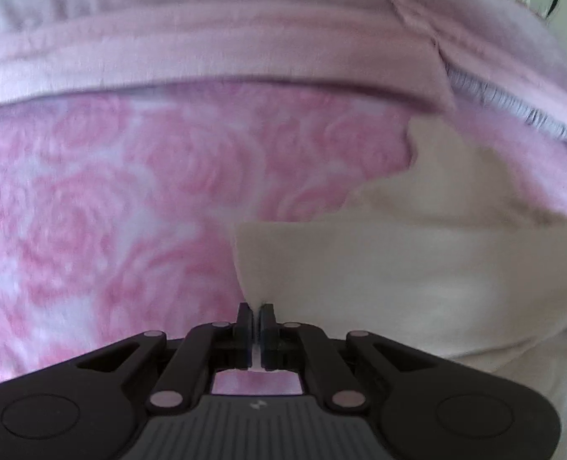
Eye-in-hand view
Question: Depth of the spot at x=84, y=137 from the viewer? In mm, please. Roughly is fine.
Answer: 255 mm

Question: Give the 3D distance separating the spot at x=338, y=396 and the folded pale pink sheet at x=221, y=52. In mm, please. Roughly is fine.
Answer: 318 mm

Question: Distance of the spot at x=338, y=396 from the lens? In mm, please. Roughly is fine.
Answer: 62 mm

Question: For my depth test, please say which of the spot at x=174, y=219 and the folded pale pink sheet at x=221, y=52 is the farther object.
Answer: the folded pale pink sheet at x=221, y=52

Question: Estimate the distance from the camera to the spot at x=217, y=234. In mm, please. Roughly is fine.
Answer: 219 mm

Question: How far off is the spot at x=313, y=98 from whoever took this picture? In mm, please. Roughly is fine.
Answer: 349 mm

